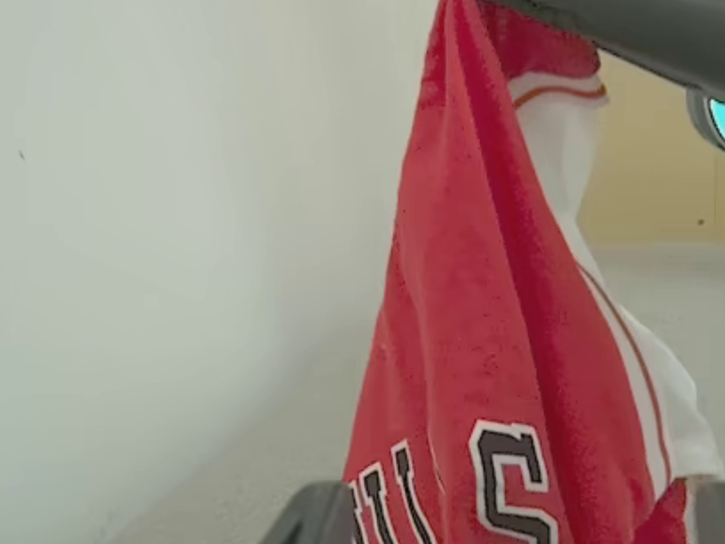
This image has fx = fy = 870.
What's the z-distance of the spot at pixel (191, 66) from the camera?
About 124.8 centimetres.
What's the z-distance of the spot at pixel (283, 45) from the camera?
About 145.4 centimetres.
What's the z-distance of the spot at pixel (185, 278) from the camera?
About 119.1 centimetres.
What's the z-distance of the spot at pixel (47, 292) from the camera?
About 98.4 centimetres.
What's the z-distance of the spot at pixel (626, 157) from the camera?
About 220.6 centimetres.
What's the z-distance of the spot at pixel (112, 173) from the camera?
About 109.2 centimetres.
